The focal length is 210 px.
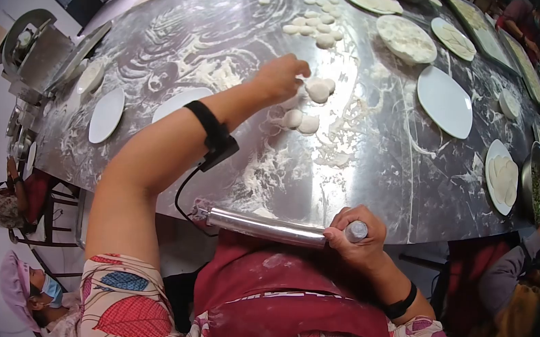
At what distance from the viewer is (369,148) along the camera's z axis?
0.371 meters

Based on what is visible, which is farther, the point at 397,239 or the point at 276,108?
the point at 276,108

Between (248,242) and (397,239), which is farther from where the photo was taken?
(248,242)

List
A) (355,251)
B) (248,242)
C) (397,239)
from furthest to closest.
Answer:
(248,242) > (397,239) > (355,251)

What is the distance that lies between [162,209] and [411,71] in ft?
2.238

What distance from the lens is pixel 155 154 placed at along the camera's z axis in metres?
0.184

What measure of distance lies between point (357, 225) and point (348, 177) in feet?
0.481

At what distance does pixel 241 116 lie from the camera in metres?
0.272

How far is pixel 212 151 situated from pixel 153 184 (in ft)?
0.312

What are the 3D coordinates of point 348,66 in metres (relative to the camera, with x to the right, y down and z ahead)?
(0.184, -0.236, 0.419)

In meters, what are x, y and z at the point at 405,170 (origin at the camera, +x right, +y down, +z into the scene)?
(0.269, 0.005, 0.353)

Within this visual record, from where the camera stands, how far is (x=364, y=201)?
0.352 metres

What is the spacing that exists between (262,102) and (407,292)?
0.385 m

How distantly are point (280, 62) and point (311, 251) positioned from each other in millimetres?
365

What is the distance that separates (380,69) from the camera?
0.407 metres

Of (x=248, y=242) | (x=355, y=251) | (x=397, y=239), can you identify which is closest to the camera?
(x=355, y=251)

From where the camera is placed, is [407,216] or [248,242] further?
[248,242]

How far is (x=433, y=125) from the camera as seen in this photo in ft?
1.196

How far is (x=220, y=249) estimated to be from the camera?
44.8 centimetres

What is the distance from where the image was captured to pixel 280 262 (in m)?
0.357

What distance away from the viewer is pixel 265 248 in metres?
0.396

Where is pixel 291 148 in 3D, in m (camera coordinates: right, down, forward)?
(0.041, -0.038, 0.393)

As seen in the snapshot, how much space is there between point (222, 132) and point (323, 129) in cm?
21.0
